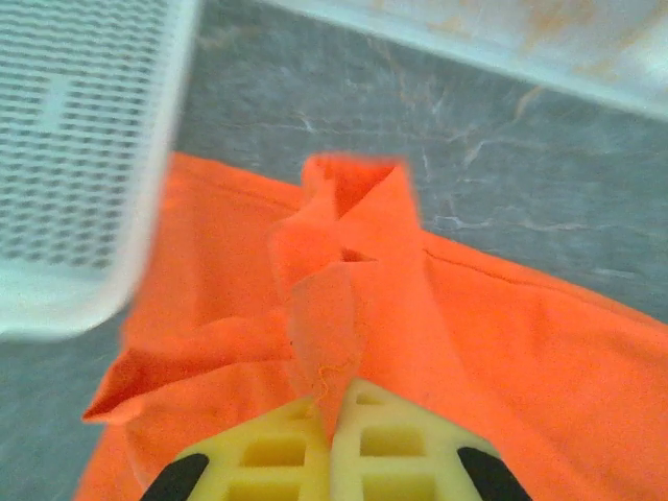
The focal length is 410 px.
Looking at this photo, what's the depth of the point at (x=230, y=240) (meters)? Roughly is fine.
0.30 meters
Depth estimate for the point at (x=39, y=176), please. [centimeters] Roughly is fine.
31 centimeters
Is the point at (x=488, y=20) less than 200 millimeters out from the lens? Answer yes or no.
no
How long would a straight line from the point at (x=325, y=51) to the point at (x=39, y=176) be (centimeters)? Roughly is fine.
25 centimeters
